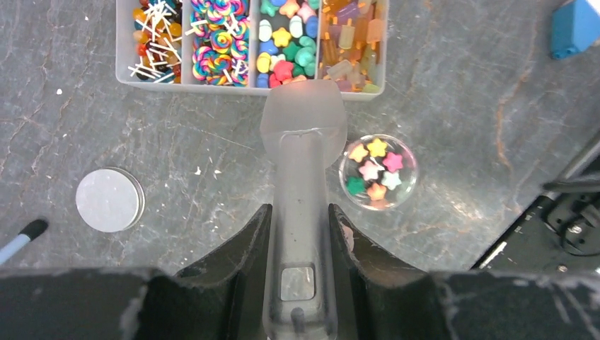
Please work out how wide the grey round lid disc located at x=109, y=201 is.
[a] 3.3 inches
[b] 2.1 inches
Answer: a
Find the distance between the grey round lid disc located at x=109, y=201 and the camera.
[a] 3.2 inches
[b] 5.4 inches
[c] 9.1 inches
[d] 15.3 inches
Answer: d
